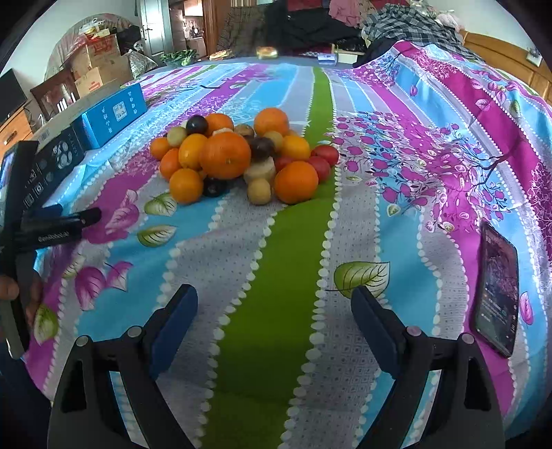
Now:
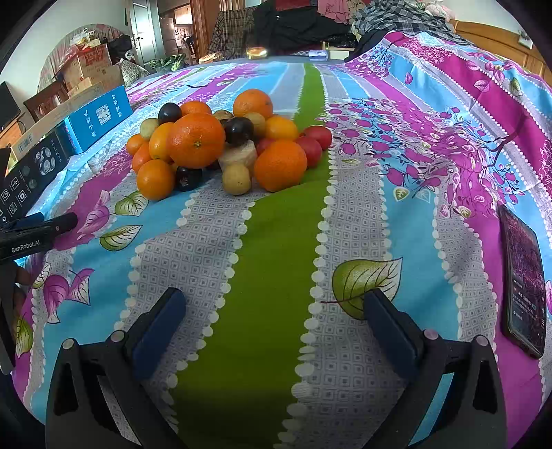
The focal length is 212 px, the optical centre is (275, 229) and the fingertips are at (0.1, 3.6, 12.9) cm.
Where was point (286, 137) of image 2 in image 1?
[301, 157]
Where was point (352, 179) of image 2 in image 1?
[353, 197]
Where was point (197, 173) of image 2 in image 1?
[223, 181]
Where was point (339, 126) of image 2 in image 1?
[345, 143]
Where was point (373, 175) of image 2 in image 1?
[371, 193]
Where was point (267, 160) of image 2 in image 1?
[286, 178]
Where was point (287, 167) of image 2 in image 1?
[302, 185]
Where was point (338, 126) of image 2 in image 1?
[344, 142]
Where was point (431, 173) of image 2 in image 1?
[421, 192]
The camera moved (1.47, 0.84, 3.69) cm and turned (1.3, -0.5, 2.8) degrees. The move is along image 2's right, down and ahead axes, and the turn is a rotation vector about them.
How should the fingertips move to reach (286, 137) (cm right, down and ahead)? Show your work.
Match in image 1: (301, 157)
Lens distortion: too large to triangulate
Depth ≈ 18.7 cm
Right of the camera ≈ 1.1 cm
Down from the camera ≈ -8.7 cm
From the fingertips = (right, down, depth) - fingertips = (1.1, -8.7, 18.7) - (0.1, 3.6, 12.9) = (1.0, -12.3, 5.8) cm
Between the fingers? no
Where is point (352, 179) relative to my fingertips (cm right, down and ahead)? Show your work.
Match in image 1: (353, 197)
Lens distortion: small
With the camera's turn undone = (353, 197) rotated by (-1.3, 0.5, -2.8) degrees = (353, 198)
Shift in y = 198 - 179 = 19 px
Pixels from centre = 198 - 229 = -31 px
Depth = (focal length × move down - pixels from centre × move ahead) / shift = (212 × 0.84 - (-31) × 3.69) / 19 = (178.08 - (-114.39)) / 19 = 292.47 / 19 = 15.4 cm
Right of the camera ≈ 6.0 cm
Down from the camera ≈ -3.9 cm
From the fingertips = (right, down, depth) - fingertips = (6.0, -3.9, 15.4) - (0.1, 3.6, 12.9) = (5.9, -7.5, 2.5) cm
Between the fingers? no
